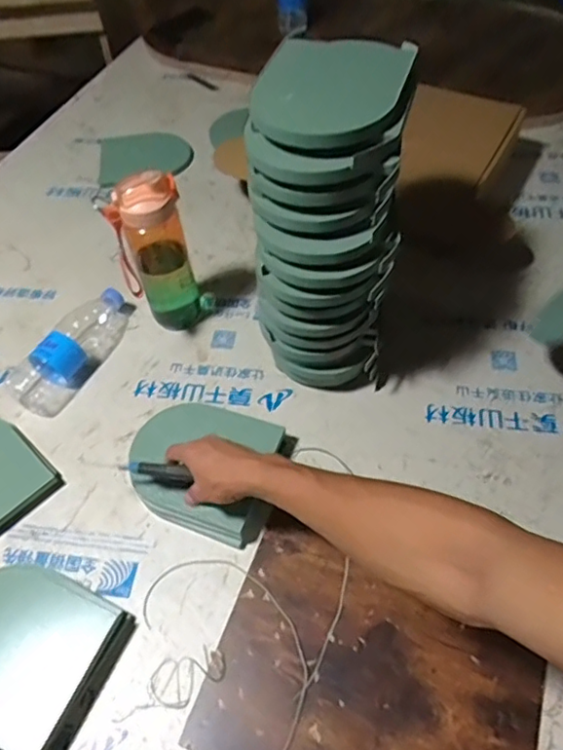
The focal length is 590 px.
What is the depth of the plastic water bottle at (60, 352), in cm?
85.6
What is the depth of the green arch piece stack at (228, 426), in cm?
72.2
